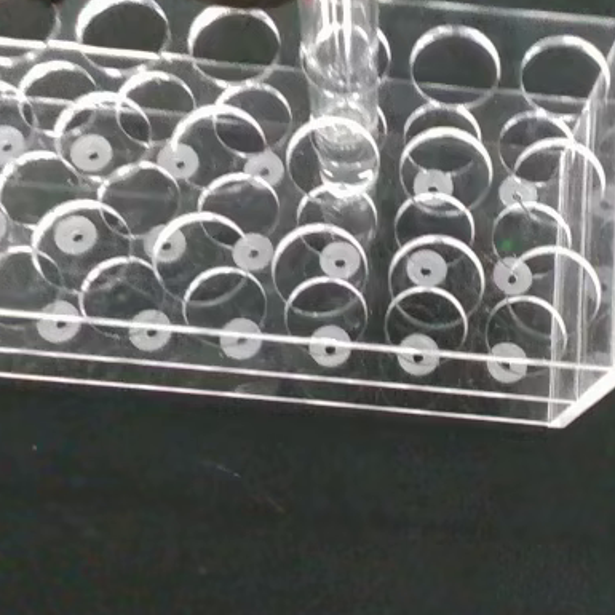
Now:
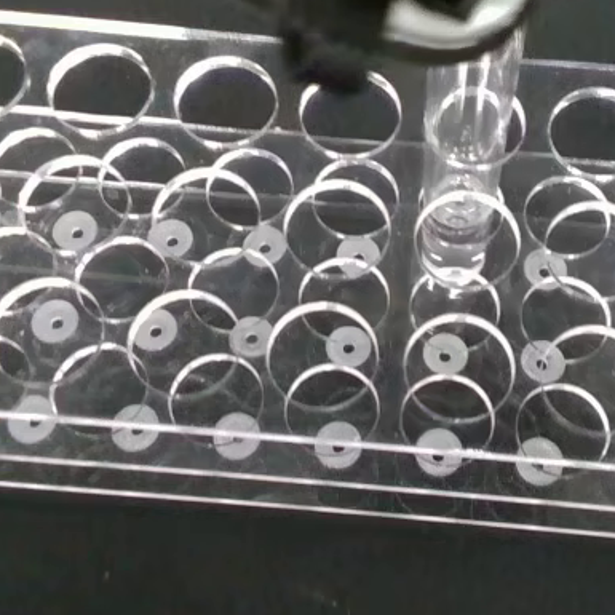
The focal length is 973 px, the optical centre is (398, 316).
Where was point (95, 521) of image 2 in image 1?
[25, 402]
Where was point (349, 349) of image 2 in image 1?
[253, 254]
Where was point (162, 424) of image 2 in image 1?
[83, 318]
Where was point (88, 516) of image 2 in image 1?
[19, 398]
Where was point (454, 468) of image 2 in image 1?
[343, 359]
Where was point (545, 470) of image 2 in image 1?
[423, 361]
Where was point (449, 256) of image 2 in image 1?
[338, 173]
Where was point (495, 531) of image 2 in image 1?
[379, 413]
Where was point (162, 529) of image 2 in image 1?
[85, 410]
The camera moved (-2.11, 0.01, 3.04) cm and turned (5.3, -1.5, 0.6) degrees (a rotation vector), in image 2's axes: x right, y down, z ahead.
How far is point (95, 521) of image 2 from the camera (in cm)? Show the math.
In image 1: (25, 402)
Lens distortion: small
With the camera's turn undone = (25, 402) rotated by (-5.3, 1.5, -0.6) degrees = (51, 496)
Shift in x = 51 - 95 = -44 px
Pixels from centre = 51 - 398 = -347 px
Depth = (focal length * move right - pixels from centre * move ahead) / shift = (973 * (-2.11) - (-347) * 3.04) / (-44) = (-2053.03 - (-1054.88)) / (-44) = -998.15 / (-44) = 22.7 cm
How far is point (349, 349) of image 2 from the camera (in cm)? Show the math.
In image 1: (253, 254)
Lens distortion: small
With the camera's turn undone = (253, 254) rotated by (-5.3, 1.5, -0.6) degrees = (279, 346)
Shift in x = 279 - 349 = -70 px
Pixels from centre = 279 - 398 = -119 px
Depth = (focal length * move right - pixels from centre * move ahead) / shift = (973 * (-2.11) - (-119) * 3.04) / (-70) = (-2053.03 - (-361.76)) / (-70) = -1691.27 / (-70) = 24.2 cm
